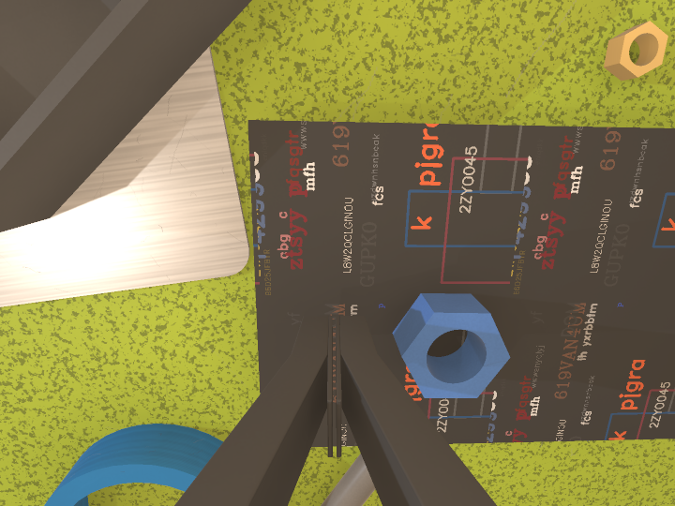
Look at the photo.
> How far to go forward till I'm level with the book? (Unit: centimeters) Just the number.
2.1
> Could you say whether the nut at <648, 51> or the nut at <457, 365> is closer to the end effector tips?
nut at <457, 365>
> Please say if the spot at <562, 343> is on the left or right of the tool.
right
